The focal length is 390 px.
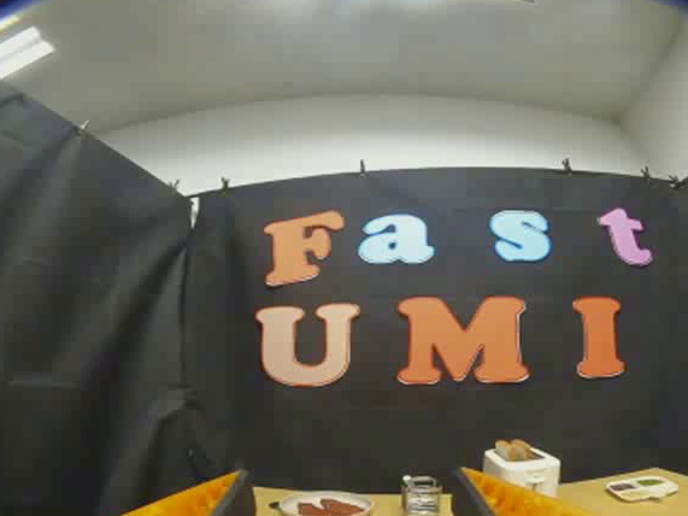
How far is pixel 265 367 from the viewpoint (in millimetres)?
1012

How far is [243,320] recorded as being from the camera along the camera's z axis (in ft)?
3.548

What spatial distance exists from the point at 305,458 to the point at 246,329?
17.33 inches

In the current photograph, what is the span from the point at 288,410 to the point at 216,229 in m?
0.665

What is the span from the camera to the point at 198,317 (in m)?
1.081

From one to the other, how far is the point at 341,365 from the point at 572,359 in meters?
0.609

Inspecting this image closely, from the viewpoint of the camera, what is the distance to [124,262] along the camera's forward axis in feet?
3.183

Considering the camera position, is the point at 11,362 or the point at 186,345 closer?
the point at 11,362

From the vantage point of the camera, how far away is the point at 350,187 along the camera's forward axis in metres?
1.182

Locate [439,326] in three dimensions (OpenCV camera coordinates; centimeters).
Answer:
(24.1, 19.1, 96.2)

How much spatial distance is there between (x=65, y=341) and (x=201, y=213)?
64.4cm

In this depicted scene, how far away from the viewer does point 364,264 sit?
107.0 centimetres

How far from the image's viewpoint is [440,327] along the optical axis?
960 mm

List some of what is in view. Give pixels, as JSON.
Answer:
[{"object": "small white tray", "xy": [641, 487]}, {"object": "small clear glass cup", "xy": [422, 497]}, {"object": "round white plate", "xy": [325, 508]}, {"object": "white toaster", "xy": [522, 469]}]

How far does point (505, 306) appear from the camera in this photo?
94.8 centimetres

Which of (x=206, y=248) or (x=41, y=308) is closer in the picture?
(x=41, y=308)

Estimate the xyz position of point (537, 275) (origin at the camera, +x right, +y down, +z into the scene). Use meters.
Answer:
(0.514, 0.032, 0.966)
